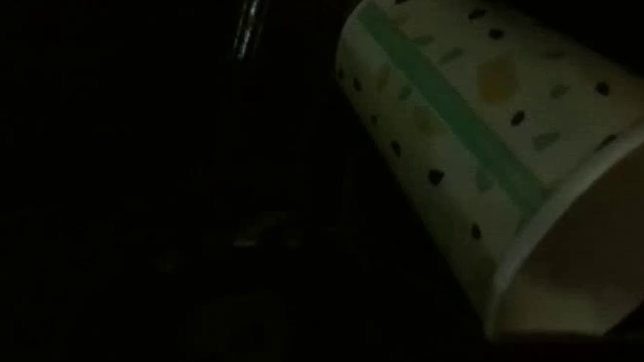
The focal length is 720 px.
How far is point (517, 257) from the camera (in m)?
0.17
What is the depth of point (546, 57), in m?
0.19
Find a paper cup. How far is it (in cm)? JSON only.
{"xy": [534, 143], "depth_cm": 17.5}
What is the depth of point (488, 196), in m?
0.18
